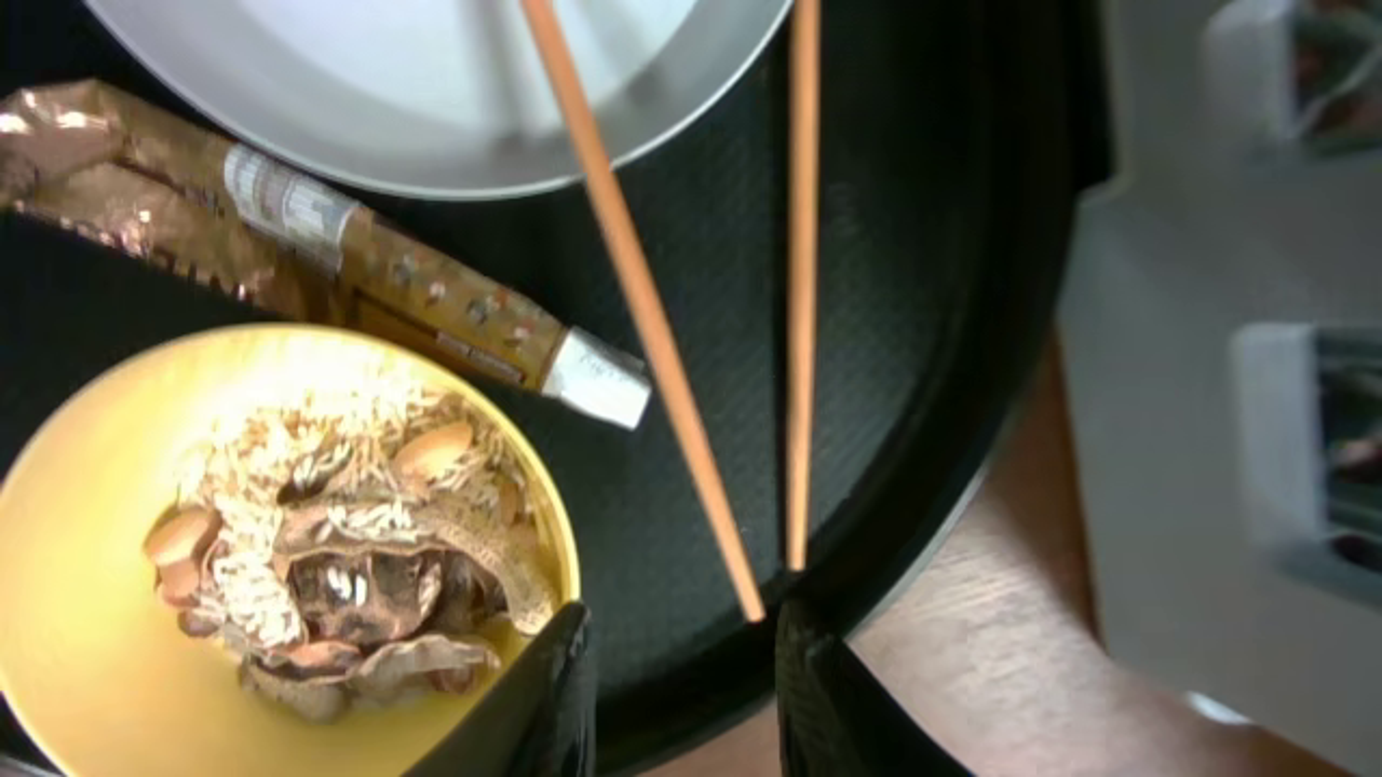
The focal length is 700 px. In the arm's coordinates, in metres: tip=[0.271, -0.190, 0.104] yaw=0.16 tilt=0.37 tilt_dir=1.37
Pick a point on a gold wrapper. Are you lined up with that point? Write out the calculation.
Gold wrapper: at (169, 193)
Going straight down, the gripper lands at: (634, 456)
Gap right in the image ≈ -0.117 m
Gap up in the image ≈ 0.072 m
Image right, in the arm's axes = (cos(yaw), sin(yaw)) = (cos(0.16), sin(0.16)) = (0.987, 0.159)
Image up, in the arm's axes = (-sin(yaw), cos(yaw)) = (-0.159, 0.987)
Move = gap right × image right + gap up × image up = -0.117 × (0.987, 0.159) + 0.072 × (-0.159, 0.987) = (-0.127, 0.052) m
Goal = tip + move = (0.271, -0.190) + (-0.127, 0.052) = (0.144, -0.138) m
Distance to move = √((-0.127)² + 0.052²) = 0.137 m
Lined up (within 0.02 m)? 0.137 ≥ 0.02, so no
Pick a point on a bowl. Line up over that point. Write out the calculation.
Bowl: at (132, 704)
Going straight down, the gripper lands at: (634, 456)
Gap right in the image ≈ -0.123 m
Gap up in the image ≈ -0.052 m
Image right, in the arm's axes = (cos(yaw), sin(yaw)) = (cos(0.16), sin(0.16)) = (0.987, 0.159)
Image up, in the arm's axes = (-sin(yaw), cos(yaw)) = (-0.159, 0.987)
Move = gap right × image right + gap up × image up = -0.123 × (0.987, 0.159) + (-0.052) × (-0.159, 0.987) = (-0.113, -0.071) m
Goal = tip + move = (0.271, -0.190) + (-0.113, -0.071) = (0.158, -0.261) m
Distance to move = √((-0.113)² + (-0.071)²) = 0.133 m
Lined up before moving (within 0.02 m)? 0.133 ≥ 0.02, so no
